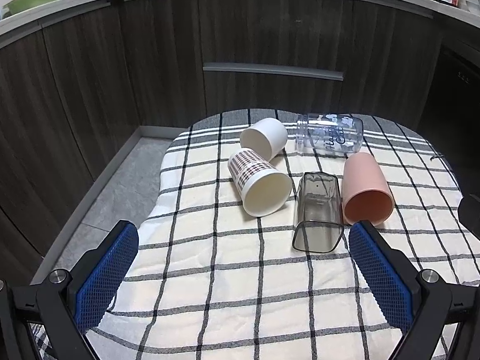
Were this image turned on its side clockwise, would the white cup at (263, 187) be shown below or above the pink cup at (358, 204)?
Above

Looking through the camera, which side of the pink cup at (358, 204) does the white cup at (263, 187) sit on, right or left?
Left

